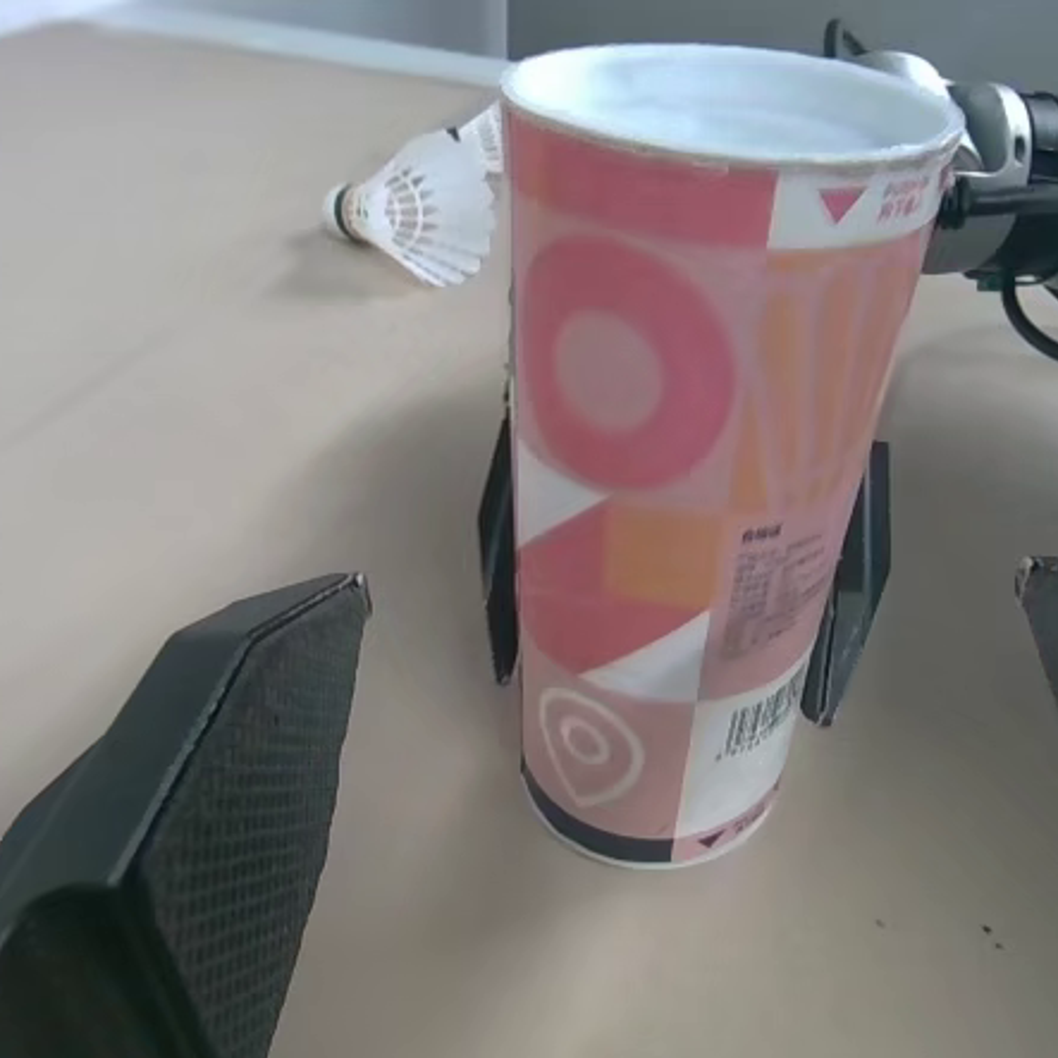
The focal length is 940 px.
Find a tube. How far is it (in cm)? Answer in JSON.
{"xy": [698, 476], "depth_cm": 14.4}
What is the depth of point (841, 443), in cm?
15.0
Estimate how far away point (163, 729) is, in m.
0.07
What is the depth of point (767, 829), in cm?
21.4
